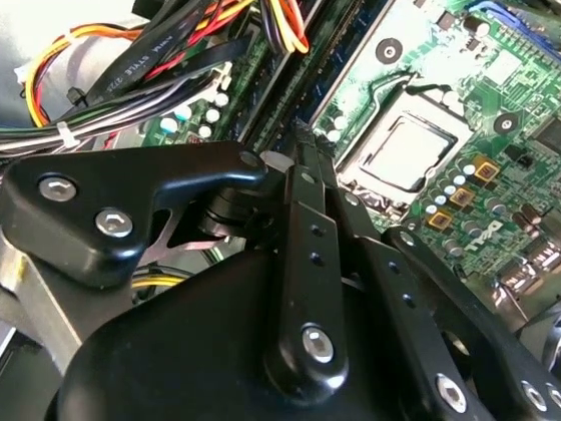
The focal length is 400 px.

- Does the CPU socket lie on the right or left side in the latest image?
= right
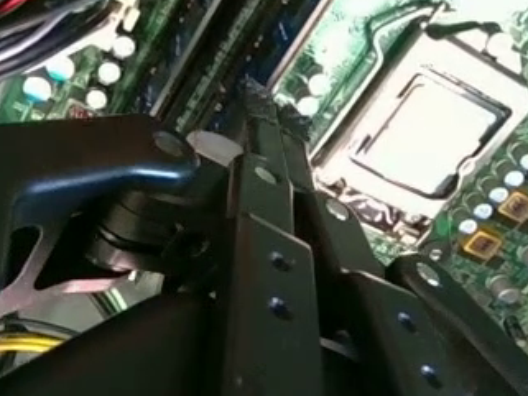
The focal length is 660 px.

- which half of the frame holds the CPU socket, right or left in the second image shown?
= right
